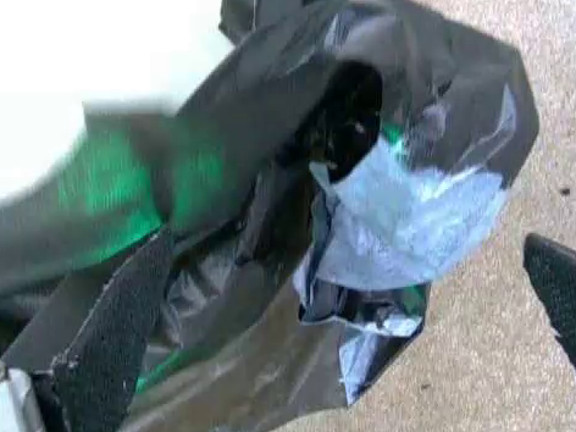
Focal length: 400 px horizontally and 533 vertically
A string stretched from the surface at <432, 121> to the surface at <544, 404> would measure 0.31 m.
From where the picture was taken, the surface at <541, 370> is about 0.32 m away.
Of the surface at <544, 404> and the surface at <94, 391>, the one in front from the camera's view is the surface at <94, 391>.
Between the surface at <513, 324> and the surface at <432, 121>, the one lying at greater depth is the surface at <513, 324>.
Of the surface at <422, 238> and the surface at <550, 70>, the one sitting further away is the surface at <550, 70>.
